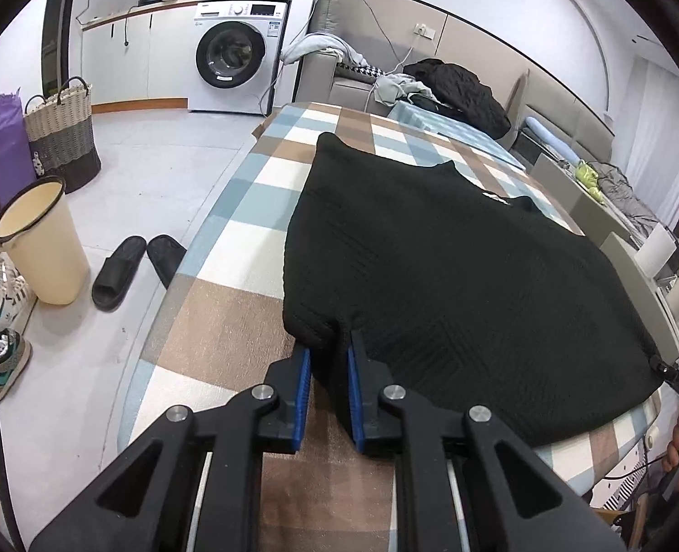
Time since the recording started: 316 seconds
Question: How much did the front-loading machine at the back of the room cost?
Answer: Can't tell from the photo.

Question: How far does the black sweater at [450, 271] lie from the point of view of this shot in cm? Answer in JSON.
Answer: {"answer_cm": 22.0}

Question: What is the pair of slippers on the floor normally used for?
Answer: Wearing on the feet.

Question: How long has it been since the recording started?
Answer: It has been 316 seconds since the recording started.

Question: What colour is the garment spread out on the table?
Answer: The garment on the table is black.

